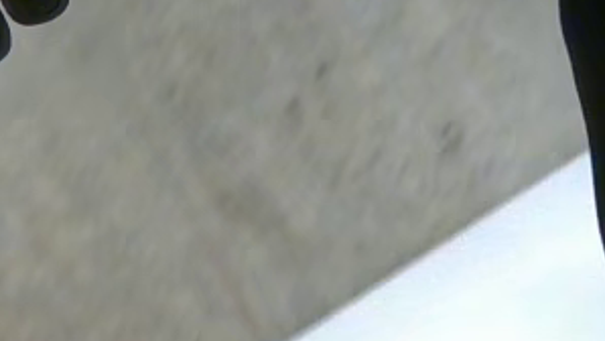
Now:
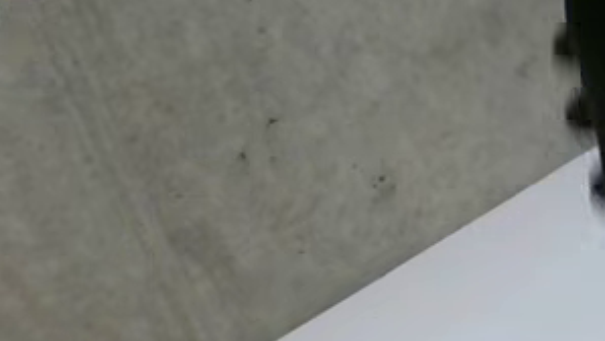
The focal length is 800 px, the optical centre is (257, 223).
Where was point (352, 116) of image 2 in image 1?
[411, 62]
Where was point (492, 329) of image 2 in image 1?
[597, 277]
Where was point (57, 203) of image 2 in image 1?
[90, 164]
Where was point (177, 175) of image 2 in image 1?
[221, 130]
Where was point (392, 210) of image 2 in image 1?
[460, 164]
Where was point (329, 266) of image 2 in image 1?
[393, 228]
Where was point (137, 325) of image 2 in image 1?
[183, 297]
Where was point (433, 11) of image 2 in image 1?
out of view
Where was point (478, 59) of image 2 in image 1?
out of view
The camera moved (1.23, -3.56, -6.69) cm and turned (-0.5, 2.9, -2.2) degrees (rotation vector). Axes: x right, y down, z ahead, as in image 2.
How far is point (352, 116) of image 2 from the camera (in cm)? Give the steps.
Match in image 1: (411, 62)
Lens distortion: small
Without the rotation = (411, 62) rotated by (0.5, -2.9, 2.2) degrees = (376, 61)
Parallax in y = 61 - 116 = -55 px
Pixels from centre = 61 - 223 = -162 px
Depth = (focal length × move down - pixels from centre × move ahead) / parallax = (800 × (-3.56) - (-162) × (-6.69)) / (-55) = (-2848 - 1083.78) / (-55) = -3931.78 / (-55) = 71.5 cm
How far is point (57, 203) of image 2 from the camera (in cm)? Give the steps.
Match in image 1: (90, 164)
Lens distortion: small
Without the rotation = (90, 164) rotated by (0.5, -2.9, 2.2) degrees = (50, 149)
Parallax in y = 149 - 203 = -54 px
Pixels from centre = 149 - 223 = -74 px
Depth = (focal length × move down - pixels from centre × move ahead) / parallax = (800 × (-3.56) - (-74) × (-6.69)) / (-54) = (-2848 - 495.06) / (-54) = -3343.06 / (-54) = 61.9 cm
